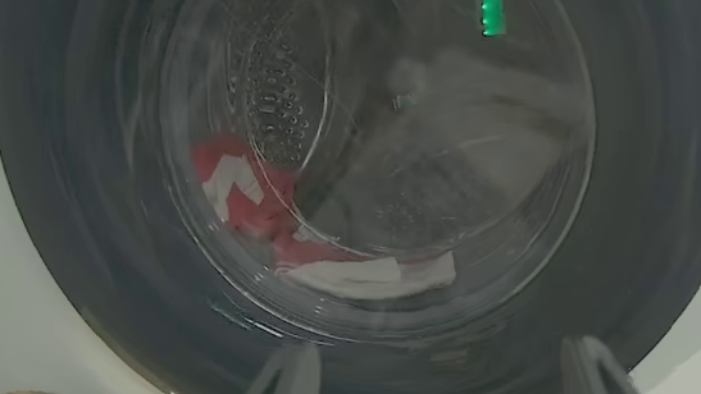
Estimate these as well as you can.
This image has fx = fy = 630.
* **the door located at column 90, row 51 depth (from camera):** 41.4 cm
* **farther item, point column 142, row 133 vs point column 700, row 99:** point column 142, row 133
* **closer to camera (point column 491, row 64 vs the clothes located at column 241, row 186):** point column 491, row 64
* **point column 513, row 316 depth from viewpoint:** 42.5 cm
* **3D dist the door located at column 90, row 51 to point column 115, row 189:** 8.6 cm
